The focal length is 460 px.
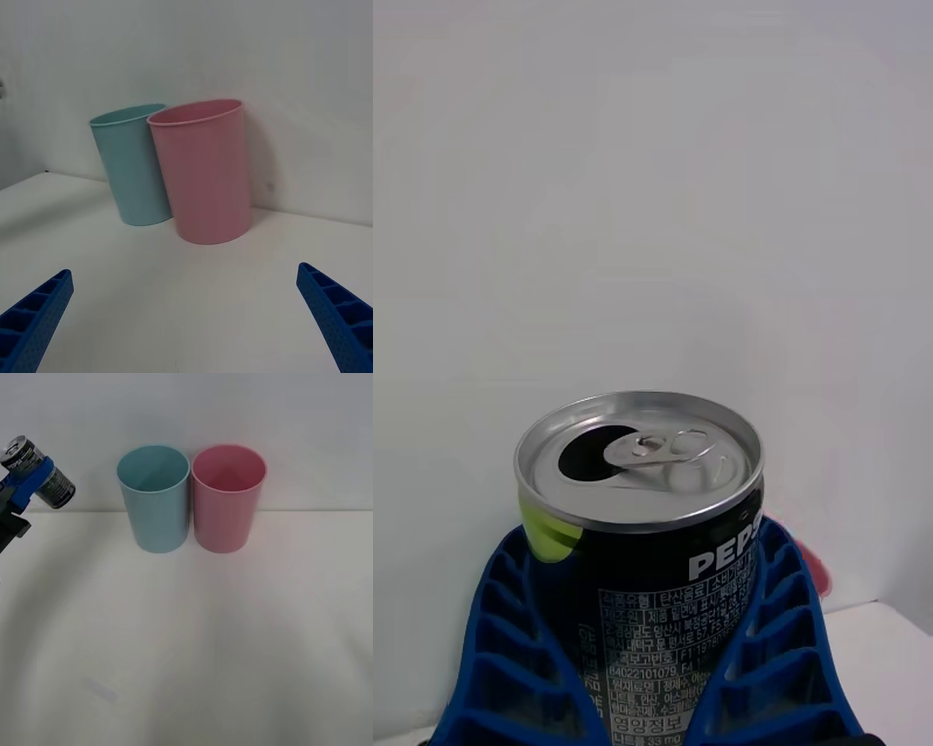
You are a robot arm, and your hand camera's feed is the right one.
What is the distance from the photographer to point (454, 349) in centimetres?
34.0

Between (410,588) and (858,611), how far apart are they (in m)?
0.806

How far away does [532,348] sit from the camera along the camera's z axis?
0.372 metres

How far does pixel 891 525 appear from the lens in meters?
0.811

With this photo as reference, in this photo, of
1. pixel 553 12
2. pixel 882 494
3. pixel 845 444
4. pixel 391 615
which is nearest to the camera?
pixel 553 12

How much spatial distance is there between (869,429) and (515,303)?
556 millimetres

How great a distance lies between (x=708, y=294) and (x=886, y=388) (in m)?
0.373

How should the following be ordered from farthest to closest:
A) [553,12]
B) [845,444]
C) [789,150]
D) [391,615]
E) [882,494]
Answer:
[882,494] > [845,444] > [789,150] > [391,615] > [553,12]

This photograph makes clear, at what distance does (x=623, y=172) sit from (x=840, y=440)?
1.566 ft

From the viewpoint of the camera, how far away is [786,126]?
428 millimetres

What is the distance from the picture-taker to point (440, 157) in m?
0.299

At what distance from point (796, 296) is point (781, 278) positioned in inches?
1.34

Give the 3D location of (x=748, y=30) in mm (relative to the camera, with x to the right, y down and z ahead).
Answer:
(80, -286, 376)

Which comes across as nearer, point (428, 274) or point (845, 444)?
point (428, 274)

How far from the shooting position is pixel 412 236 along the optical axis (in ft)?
1.001

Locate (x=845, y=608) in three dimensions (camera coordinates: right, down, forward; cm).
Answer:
(35.9, 43.4, 84.4)

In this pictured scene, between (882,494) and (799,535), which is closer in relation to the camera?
(799,535)

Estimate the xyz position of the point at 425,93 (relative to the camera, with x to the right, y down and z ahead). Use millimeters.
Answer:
(-141, -176, 283)

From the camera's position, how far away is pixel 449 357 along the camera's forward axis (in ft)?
1.115

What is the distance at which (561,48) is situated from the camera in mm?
313

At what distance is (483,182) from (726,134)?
214mm

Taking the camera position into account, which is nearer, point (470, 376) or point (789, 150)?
point (470, 376)

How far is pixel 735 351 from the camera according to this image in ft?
1.625
